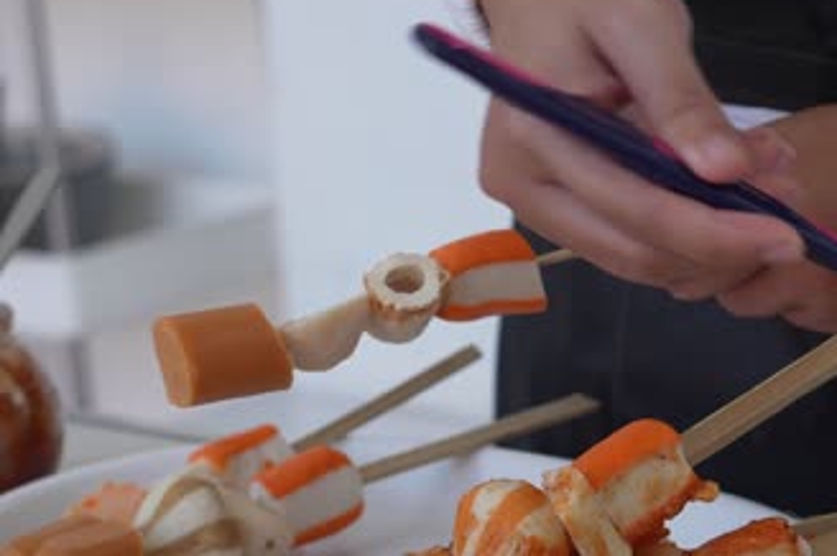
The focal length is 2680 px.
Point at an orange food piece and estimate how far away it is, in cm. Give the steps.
Location: (220, 355)
Endpoints: (156, 350), (289, 358)
Size in pixels = √((289 - 156)² + (358 - 350)²) = 133 px
Actual size ≈ 4.0 cm
Distance = focal length × actual size / size in pixels = 2680 × 4.0 / 133 = 80.6 cm
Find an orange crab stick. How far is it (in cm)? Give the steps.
Location: (491, 276)
Endpoints: (440, 266), (542, 279)
Size in pixels = √((542 - 440)² + (279 - 266)²) = 103 px
Actual size ≈ 3.3 cm
Distance = focal length × actual size / size in pixels = 2680 × 3.3 / 103 = 85.9 cm
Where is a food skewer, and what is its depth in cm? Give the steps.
Location: (269, 442)
Endpoints: (80, 513), (478, 355)
Size in pixels = √((478 - 80)² + (513 - 355)²) = 428 px
Actual size ≈ 14.4 cm
Distance = focal length × actual size / size in pixels = 2680 × 14.4 / 428 = 90.2 cm
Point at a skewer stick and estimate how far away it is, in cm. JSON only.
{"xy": [802, 376], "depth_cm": 80.6}
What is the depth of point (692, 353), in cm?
102.3
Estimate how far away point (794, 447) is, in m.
1.01
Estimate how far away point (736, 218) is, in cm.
71.9
